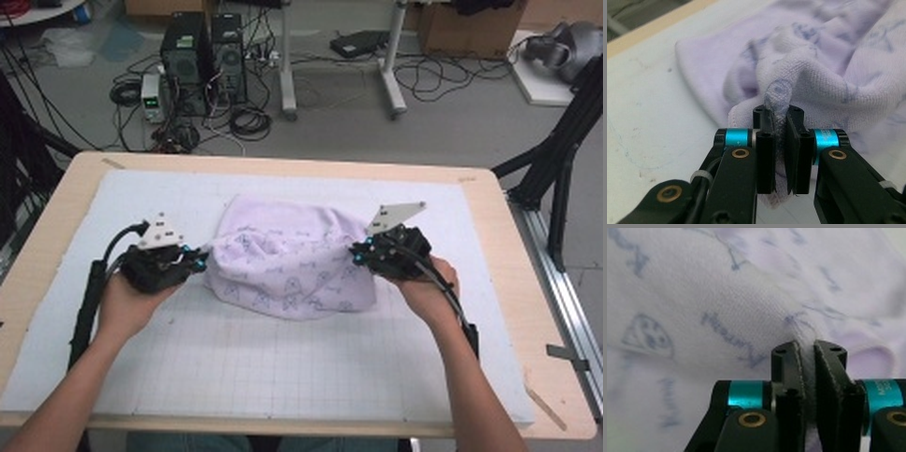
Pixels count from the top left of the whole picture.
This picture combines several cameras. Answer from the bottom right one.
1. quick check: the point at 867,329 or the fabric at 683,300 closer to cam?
the fabric at 683,300
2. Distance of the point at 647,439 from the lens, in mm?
~178 mm
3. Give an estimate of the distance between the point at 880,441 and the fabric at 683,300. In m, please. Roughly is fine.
~0.10 m
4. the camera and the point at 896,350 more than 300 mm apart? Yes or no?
no
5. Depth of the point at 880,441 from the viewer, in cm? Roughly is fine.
~7 cm
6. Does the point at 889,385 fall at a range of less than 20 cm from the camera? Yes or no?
yes
